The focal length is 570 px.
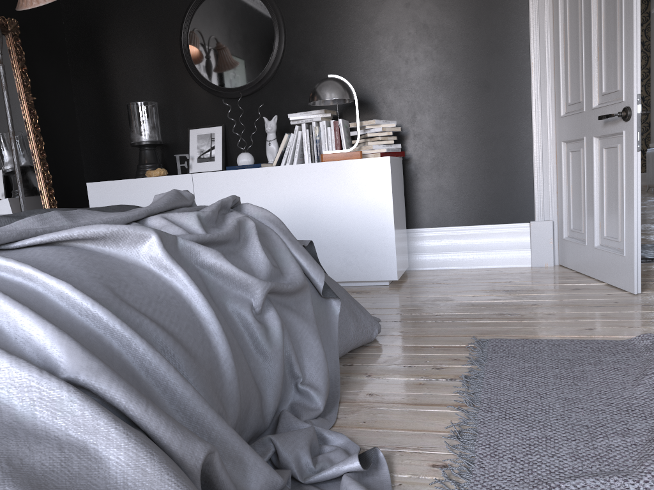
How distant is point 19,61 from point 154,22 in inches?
43.4

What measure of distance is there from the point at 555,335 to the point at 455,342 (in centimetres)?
45

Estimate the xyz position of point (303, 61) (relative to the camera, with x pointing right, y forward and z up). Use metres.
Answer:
(-0.19, 4.47, 1.54)

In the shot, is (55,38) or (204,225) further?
(55,38)

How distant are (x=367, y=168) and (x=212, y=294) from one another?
7.53ft

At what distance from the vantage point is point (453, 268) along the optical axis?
4.36m

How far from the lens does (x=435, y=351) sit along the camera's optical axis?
245cm

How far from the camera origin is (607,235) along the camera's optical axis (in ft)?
11.3

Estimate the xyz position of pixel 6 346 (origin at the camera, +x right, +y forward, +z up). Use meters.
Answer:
(-0.58, 1.02, -0.16)

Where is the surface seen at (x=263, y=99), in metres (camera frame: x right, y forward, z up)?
(-0.52, 4.61, 1.28)

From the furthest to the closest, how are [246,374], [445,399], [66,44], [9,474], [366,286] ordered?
[66,44], [366,286], [445,399], [246,374], [9,474]

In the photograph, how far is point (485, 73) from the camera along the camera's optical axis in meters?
4.12

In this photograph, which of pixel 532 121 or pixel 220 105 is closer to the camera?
pixel 532 121

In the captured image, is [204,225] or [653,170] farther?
[653,170]

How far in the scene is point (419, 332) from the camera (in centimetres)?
275

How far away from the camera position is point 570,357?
222 centimetres

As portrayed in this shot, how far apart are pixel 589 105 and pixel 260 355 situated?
2.82m

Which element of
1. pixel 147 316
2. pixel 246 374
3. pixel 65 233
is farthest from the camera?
pixel 246 374

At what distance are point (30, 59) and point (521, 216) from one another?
4.10 metres

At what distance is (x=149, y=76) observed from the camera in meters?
4.86

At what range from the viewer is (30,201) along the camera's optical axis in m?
4.38

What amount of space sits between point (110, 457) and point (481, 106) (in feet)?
12.5

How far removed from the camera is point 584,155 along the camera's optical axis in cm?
367
